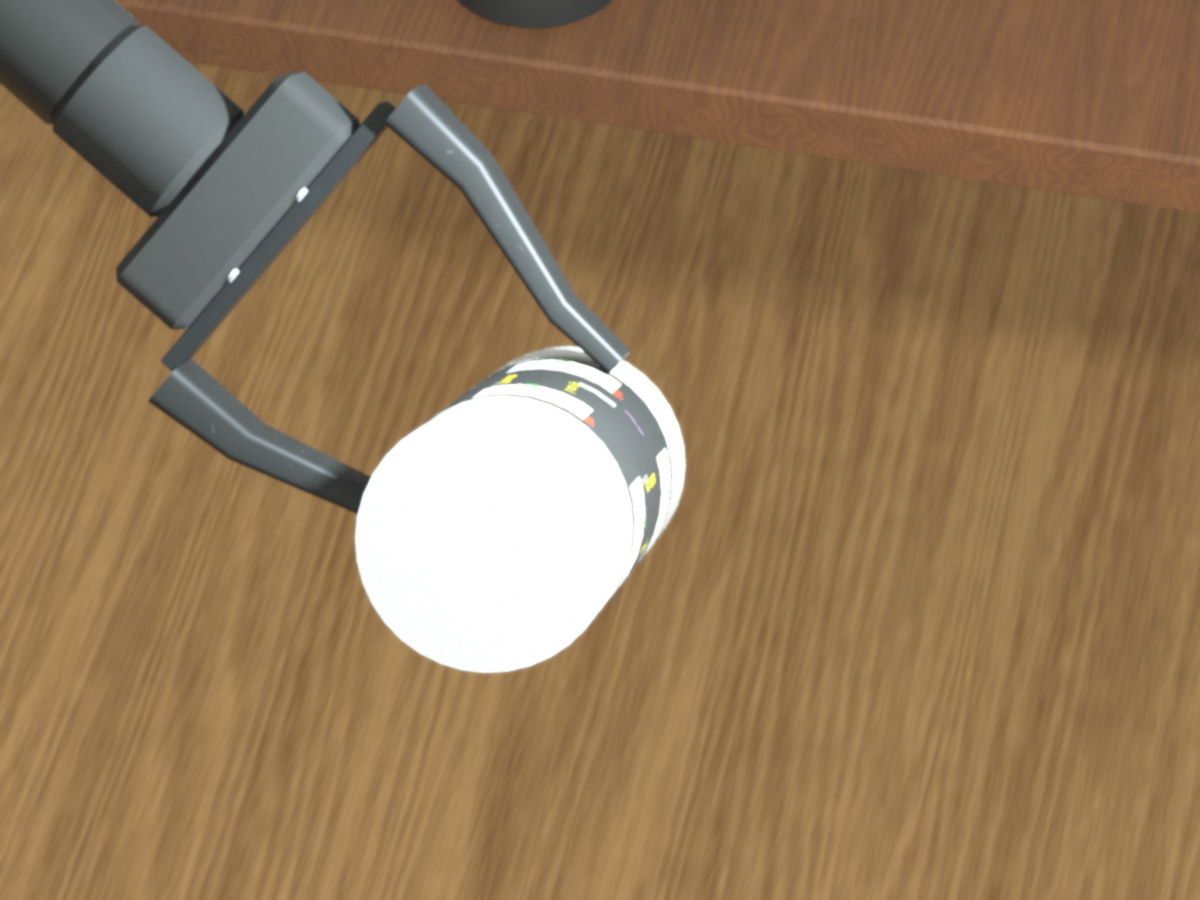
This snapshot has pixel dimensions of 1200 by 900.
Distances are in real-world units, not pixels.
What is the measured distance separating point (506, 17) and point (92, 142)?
0.505 m

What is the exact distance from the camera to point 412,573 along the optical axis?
57.66 inches

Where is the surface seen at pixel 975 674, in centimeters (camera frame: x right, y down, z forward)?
(21.9, 13.1, 295.8)

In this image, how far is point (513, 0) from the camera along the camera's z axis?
2072 millimetres

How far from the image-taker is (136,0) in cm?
209.9

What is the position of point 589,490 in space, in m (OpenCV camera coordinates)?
(-0.003, 0.012, 1.455)

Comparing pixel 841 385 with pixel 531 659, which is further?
pixel 841 385

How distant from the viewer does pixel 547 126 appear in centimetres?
328.4

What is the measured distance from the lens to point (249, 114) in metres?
1.591

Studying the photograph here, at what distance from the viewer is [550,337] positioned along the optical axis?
3.150m

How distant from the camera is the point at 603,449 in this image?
58.60 inches

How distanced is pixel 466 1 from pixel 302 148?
50.9cm

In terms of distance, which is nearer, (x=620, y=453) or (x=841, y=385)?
(x=620, y=453)

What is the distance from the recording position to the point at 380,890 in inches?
112.04

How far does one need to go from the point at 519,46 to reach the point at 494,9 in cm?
1.8

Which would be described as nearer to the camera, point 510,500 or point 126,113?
point 510,500

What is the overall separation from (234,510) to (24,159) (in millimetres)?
344

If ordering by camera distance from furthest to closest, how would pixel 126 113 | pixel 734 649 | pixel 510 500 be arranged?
pixel 734 649, pixel 126 113, pixel 510 500

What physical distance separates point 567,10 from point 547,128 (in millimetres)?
1206

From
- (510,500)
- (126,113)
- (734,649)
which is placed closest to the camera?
(510,500)

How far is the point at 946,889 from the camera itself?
284.7 cm

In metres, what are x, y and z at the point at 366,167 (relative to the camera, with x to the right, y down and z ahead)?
(-0.150, -0.182, 3.257)

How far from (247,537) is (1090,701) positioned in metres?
0.513
